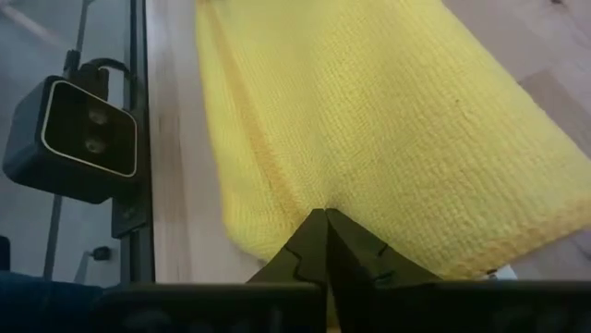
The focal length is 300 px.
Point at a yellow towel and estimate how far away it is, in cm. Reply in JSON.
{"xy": [374, 121], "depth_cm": 10.7}
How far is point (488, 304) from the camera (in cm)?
3.4
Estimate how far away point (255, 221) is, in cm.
11.5
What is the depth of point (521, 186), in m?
0.08
